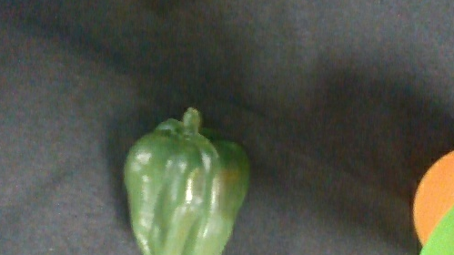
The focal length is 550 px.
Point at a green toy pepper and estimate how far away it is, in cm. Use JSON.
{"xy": [186, 175], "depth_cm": 20.1}
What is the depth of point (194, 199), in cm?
20.2
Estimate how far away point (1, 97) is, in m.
0.246
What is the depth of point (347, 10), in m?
0.242
